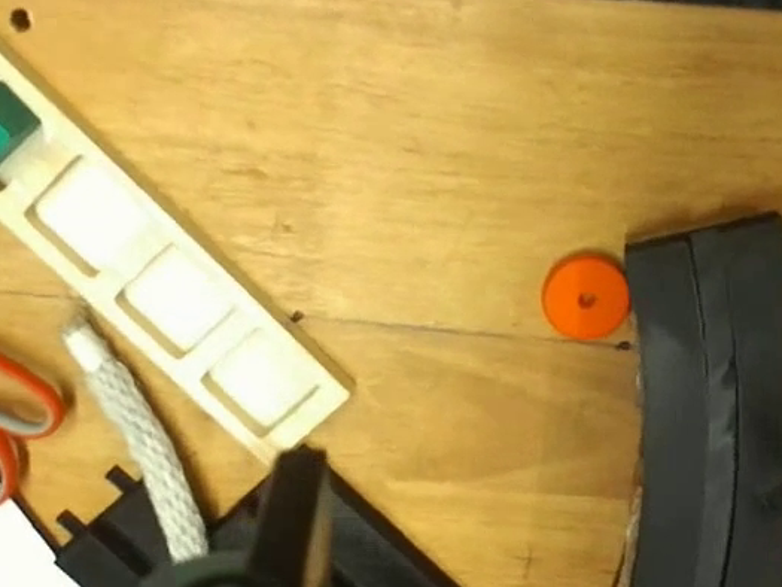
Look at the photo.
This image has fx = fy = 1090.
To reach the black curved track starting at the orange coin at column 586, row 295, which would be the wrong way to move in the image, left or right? Left
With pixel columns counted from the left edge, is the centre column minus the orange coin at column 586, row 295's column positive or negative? Negative
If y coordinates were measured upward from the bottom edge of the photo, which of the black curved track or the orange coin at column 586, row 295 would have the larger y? The orange coin
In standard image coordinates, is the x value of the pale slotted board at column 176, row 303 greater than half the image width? No
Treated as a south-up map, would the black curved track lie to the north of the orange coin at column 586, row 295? Yes
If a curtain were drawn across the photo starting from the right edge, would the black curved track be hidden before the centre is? Yes
